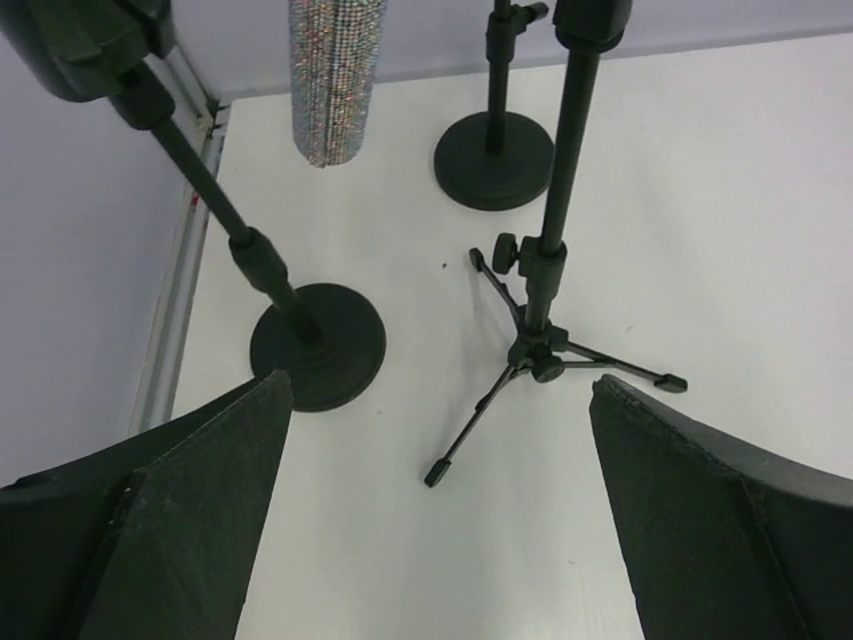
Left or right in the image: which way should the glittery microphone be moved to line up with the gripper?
right
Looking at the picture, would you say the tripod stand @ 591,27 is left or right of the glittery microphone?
right
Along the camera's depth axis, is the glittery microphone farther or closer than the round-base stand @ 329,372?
closer
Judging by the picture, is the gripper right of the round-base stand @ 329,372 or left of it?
right
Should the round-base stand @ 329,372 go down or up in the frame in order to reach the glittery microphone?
up
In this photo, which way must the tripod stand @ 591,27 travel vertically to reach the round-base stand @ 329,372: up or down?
down
